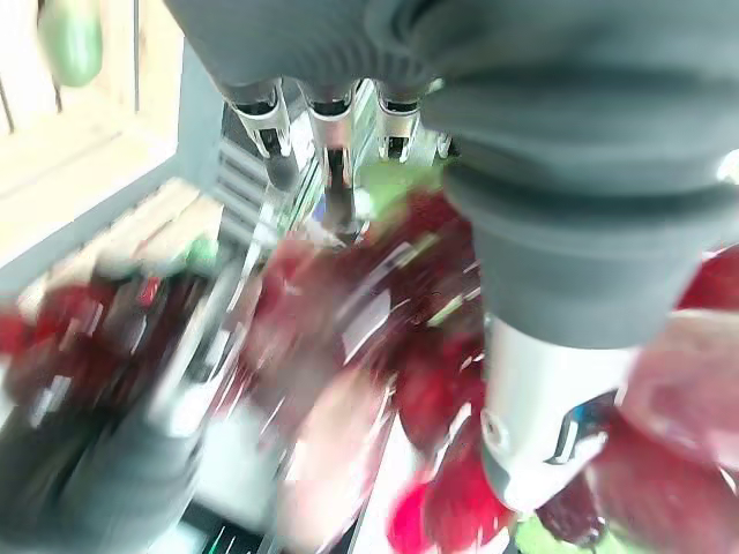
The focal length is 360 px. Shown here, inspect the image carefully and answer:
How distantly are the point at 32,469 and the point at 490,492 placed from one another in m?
0.213

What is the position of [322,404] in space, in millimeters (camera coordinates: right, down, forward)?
(-22, 42, 143)

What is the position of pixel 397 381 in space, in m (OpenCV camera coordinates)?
(0.008, 0.032, 0.136)

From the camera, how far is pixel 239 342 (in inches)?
6.24

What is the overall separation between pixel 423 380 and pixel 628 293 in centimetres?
7.7

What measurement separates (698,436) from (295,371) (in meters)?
0.126

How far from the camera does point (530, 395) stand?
0.075m

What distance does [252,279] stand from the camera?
0.164 metres

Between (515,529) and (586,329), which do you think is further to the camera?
(515,529)

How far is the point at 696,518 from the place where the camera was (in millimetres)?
74

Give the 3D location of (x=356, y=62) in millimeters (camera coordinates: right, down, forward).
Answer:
(-4, -42, 65)

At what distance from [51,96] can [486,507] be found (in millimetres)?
697

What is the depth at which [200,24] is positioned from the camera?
6.1 cm

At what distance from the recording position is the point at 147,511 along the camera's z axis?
0.619ft

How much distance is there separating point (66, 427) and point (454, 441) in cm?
19.6

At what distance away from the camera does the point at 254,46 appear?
0.211 feet

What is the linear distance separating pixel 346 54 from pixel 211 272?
0.140 metres

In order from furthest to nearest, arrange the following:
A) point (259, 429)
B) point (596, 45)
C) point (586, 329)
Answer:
point (259, 429), point (586, 329), point (596, 45)

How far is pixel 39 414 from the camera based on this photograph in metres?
0.185

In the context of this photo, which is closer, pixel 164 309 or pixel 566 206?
pixel 566 206

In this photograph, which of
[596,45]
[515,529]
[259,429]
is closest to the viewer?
[596,45]

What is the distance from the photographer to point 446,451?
118 millimetres

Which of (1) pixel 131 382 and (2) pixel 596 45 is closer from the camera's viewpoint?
(2) pixel 596 45
